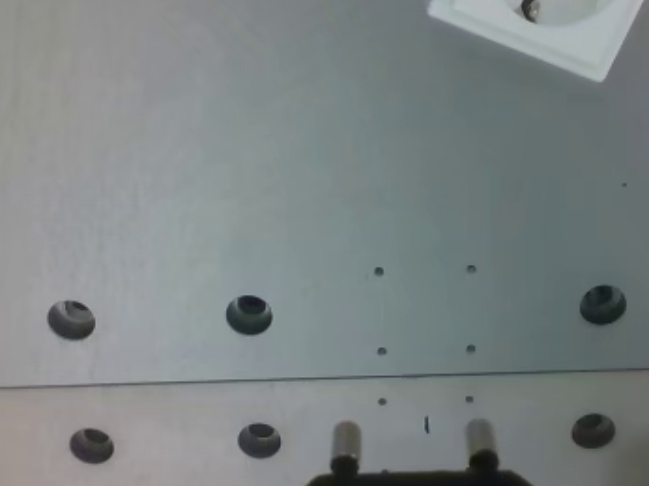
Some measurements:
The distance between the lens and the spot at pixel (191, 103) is 41.5 centimetres.
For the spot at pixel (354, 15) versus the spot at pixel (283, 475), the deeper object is the spot at pixel (283, 475).
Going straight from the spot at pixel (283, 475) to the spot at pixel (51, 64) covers 19.5 centimetres.
